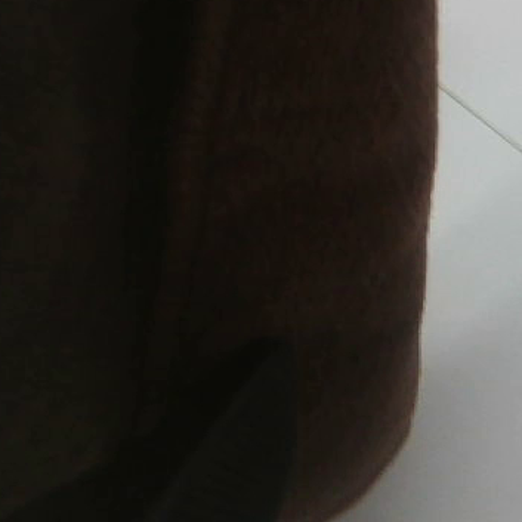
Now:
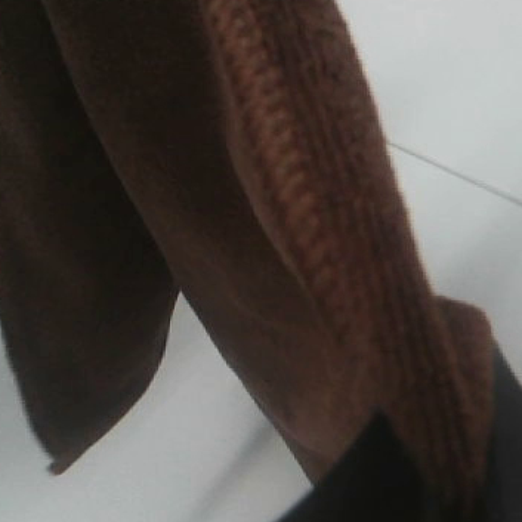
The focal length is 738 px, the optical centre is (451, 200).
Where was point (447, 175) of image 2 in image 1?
[493, 126]
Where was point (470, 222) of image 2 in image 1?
[507, 180]
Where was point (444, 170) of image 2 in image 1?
[491, 120]
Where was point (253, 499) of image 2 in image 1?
hidden
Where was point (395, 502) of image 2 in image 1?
on the gripper
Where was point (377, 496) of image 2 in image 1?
on the gripper
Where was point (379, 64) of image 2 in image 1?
out of view
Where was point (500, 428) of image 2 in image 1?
on the gripper
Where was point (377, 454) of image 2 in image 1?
on the gripper
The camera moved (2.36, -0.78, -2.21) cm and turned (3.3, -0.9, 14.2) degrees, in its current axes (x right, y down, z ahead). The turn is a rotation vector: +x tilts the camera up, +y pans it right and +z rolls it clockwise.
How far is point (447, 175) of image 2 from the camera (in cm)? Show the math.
In image 1: (493, 126)
Lens distortion: small
With the camera's turn undone = (493, 126) rotated by (-3.3, 0.9, -14.2) degrees = (490, 159)
Disparity in x = 490 - 447 = 43 px
Pixels from centre = 490 - 451 = 39 px
Depth = (focal length · move right - pixels from centre · move ahead) / disparity = (738 · 2.36 - 39 · (-2.21)) / 43 = (1741.68 - (-86.19)) / 43 = 1827.87 / 43 = 42.5 cm
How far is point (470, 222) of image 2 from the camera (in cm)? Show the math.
In image 1: (507, 180)
Lens distortion: small
With the camera's turn undone = (507, 180) rotated by (-3.3, 0.9, -14.2) degrees = (517, 208)
Disparity in x = 517 - 470 = 47 px
Pixels from centre = 517 - 451 = 66 px
Depth = (focal length · move right - pixels from centre · move ahead) / disparity = (738 · 2.36 - 66 · (-2.21)) / 47 = (1741.68 - (-145.86)) / 47 = 1887.54 / 47 = 40.2 cm
